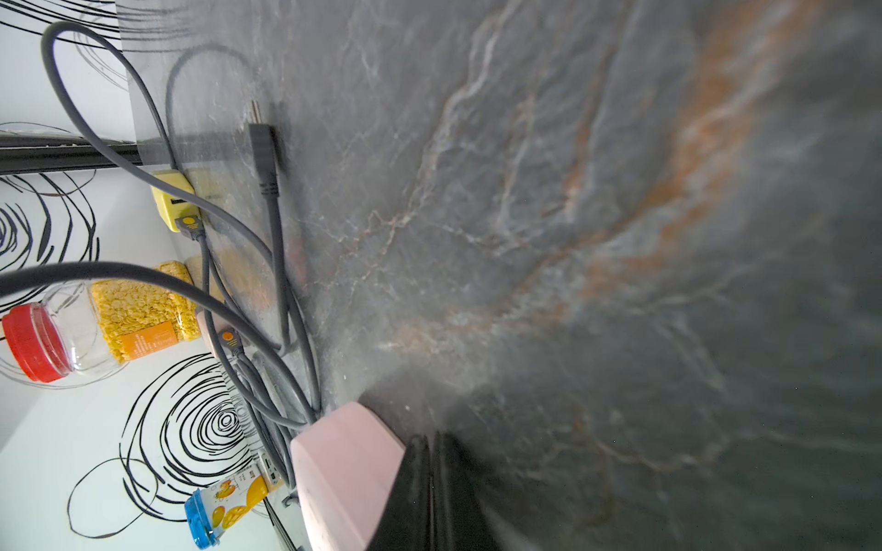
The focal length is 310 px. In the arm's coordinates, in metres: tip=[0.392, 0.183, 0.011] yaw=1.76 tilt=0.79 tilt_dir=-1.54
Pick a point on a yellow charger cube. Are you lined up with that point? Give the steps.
Yellow charger cube: pixel (172, 207)
Spot straight below the gripper: (438, 446)
Error right in the picture ~ -0.311 m
Error up in the picture ~ 0.037 m
Picture right, in the arm's axes = (cos(yaw), sin(yaw)) = (cos(1.76), sin(1.76)) = (-0.188, 0.982)
Picture up, in the arm's axes = (-sin(yaw), cos(yaw)) = (-0.982, -0.188)
Move = error right * picture right + error up * picture up = -0.311 * (-0.188, 0.982) + 0.037 * (-0.982, -0.188) = (0.022, -0.312) m
Target = tip + move = (0.392, 0.183) + (0.022, -0.312) = (0.414, -0.129) m
Distance to move = sqrt(0.022**2 + (-0.312)**2) = 0.313 m
Lined up (within 0.02 m)? 0.313 >= 0.02, so no
